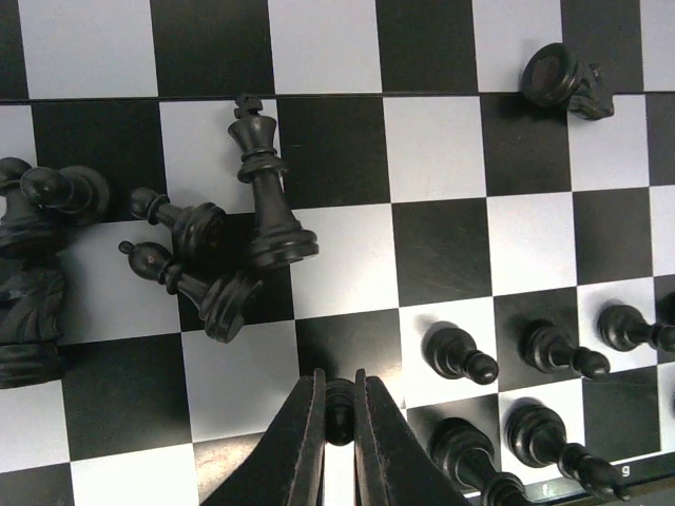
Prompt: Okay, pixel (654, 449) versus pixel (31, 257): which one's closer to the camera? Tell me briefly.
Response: Pixel (31, 257) sits closer.

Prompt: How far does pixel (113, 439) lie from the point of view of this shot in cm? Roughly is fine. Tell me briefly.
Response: 11 centimetres from the camera.

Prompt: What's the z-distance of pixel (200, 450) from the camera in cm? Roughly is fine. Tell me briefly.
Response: Maybe 12 centimetres.

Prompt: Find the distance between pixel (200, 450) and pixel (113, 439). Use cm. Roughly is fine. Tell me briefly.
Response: Looks like 2 centimetres.

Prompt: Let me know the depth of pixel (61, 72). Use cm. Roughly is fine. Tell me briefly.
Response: Approximately 11 centimetres.

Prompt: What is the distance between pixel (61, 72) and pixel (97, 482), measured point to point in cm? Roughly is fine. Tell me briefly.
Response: Roughly 11 centimetres.

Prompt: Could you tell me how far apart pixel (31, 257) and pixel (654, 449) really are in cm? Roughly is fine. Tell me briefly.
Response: My estimate is 21 centimetres.

